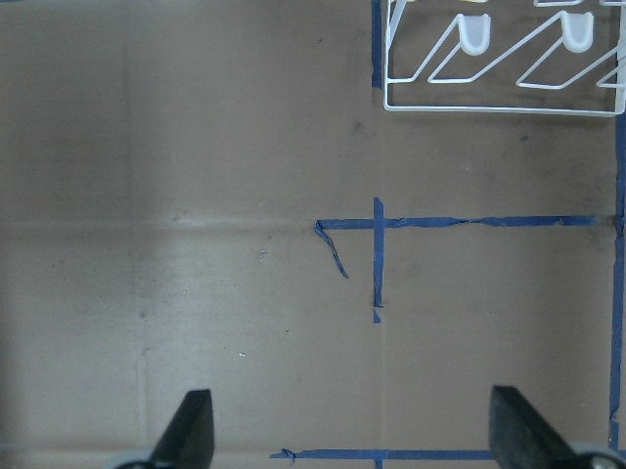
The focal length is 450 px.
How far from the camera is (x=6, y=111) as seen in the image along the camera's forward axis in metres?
0.465

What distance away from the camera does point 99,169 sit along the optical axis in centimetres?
46.5

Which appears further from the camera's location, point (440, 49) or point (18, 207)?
point (18, 207)

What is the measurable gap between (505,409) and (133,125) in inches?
17.21

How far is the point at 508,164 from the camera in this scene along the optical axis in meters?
0.450

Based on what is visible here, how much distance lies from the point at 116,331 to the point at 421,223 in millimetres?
333

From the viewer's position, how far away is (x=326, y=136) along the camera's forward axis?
0.454 meters

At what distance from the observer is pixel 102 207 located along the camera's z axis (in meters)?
0.467

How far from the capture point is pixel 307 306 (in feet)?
1.526

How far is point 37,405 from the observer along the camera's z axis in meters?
0.483

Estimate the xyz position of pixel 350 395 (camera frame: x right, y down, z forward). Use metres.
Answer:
(0.037, 0.166, 0.468)

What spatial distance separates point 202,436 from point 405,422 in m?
0.381

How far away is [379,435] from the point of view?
0.470 meters

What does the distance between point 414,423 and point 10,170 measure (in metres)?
0.492

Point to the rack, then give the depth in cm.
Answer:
(505,59), 44.3 cm

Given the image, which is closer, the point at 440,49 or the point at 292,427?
the point at 440,49

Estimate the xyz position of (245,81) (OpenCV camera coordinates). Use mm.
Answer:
(-70, -153, 454)

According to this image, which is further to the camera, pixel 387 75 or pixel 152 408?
pixel 152 408
